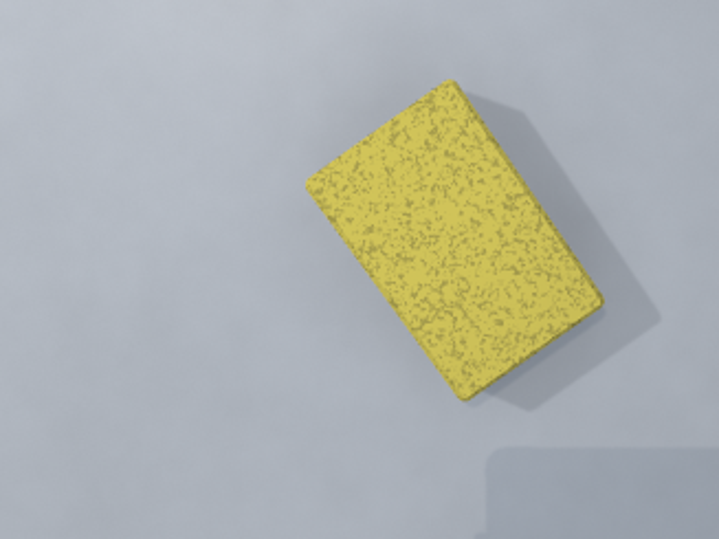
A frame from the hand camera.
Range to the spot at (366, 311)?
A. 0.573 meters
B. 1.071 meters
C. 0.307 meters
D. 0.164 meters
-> C. 0.307 meters
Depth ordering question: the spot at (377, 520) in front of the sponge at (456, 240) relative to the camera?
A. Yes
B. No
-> B. No
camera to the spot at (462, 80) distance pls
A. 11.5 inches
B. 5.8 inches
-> A. 11.5 inches
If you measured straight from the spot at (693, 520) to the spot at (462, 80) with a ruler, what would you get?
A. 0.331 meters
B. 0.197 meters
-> B. 0.197 meters
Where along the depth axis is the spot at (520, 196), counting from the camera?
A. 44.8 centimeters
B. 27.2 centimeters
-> B. 27.2 centimeters
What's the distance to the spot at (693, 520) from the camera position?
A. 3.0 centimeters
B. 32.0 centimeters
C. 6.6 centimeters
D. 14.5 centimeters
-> B. 32.0 centimeters
